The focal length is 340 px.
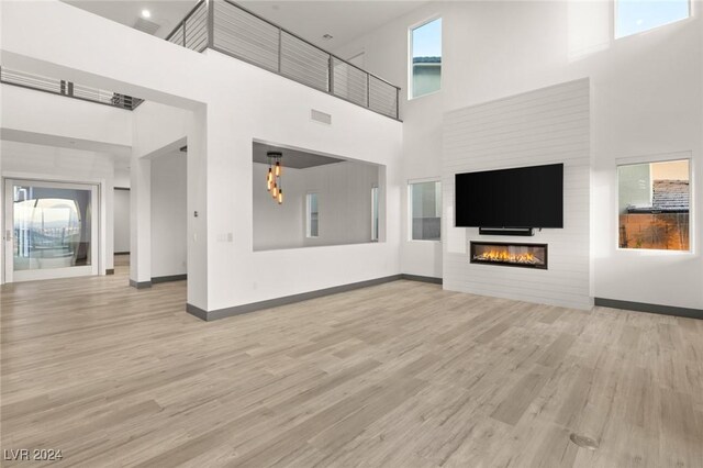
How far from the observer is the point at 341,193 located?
9539mm

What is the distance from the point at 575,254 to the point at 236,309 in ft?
17.3

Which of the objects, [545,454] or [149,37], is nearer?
[545,454]

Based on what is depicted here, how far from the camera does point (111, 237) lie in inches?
348

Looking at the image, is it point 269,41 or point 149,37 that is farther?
point 269,41

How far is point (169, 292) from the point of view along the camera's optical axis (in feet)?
21.4

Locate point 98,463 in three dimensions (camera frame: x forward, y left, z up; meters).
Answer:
(1.83, 1.37, -1.24)

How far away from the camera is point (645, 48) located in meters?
5.05

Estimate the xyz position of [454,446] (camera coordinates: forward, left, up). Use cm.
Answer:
(199, -60, -125)

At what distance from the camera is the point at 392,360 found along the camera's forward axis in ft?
10.6

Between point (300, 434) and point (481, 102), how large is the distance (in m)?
6.55

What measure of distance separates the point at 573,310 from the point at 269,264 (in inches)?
188

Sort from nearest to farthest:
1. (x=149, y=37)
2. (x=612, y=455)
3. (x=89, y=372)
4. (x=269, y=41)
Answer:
1. (x=612, y=455)
2. (x=89, y=372)
3. (x=149, y=37)
4. (x=269, y=41)

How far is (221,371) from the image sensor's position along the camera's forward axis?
2.99 meters

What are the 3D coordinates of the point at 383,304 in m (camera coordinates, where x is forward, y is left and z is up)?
(5.48, -0.53, -1.15)

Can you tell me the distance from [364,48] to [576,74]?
5.40 metres

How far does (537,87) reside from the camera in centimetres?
612

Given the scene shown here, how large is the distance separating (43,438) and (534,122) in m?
6.92

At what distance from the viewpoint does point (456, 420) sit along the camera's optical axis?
88.7 inches

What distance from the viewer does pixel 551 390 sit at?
267 cm

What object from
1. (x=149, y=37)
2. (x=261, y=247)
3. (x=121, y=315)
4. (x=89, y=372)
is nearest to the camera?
(x=89, y=372)

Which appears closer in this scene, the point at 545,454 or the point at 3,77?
the point at 545,454

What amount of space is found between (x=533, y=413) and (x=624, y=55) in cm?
576
